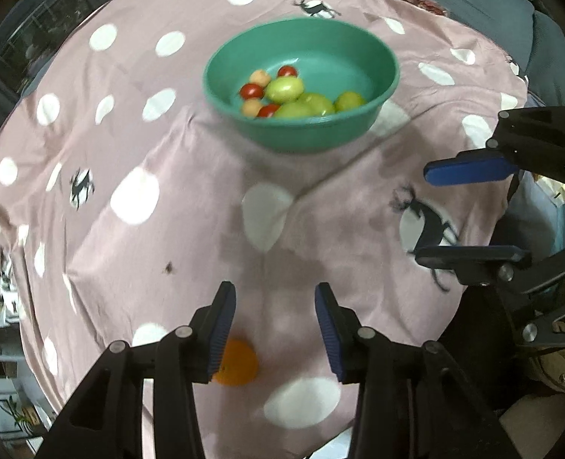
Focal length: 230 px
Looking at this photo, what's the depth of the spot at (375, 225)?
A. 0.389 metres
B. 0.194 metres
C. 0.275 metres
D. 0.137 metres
B. 0.194 metres
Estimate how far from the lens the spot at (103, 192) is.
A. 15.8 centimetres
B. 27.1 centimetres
B. 27.1 centimetres
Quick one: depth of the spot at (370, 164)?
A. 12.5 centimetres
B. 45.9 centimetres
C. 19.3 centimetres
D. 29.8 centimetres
C. 19.3 centimetres
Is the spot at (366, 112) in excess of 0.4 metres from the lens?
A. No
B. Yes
A. No
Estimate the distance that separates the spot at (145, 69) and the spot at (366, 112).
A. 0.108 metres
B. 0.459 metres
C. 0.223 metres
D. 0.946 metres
B. 0.459 metres
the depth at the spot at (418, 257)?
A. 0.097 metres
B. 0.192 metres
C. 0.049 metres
A. 0.097 metres
